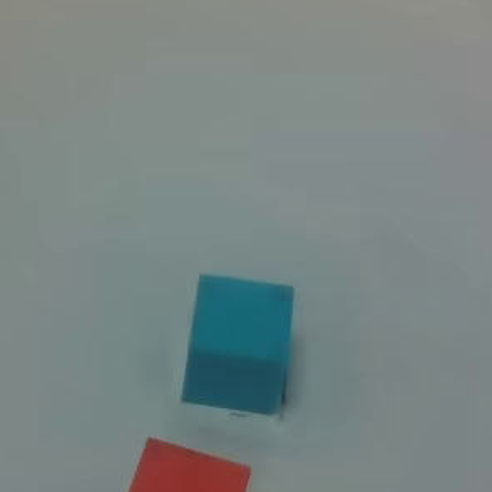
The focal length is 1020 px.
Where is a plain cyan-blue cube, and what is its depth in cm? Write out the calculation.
Location: (240, 333)
Edges: (231, 409), (250, 282)
Size in pixels = √((250 − 231)² + (409 − 282)²) = 128 px
Physical size ≈ 5.5 cm
Distance from the camera = focal length × physical size / size in pixels = 1020 × 5.5 / 128 = 43.8 cm
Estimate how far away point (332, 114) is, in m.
0.568
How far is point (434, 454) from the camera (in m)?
0.433
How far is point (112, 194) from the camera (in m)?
0.514
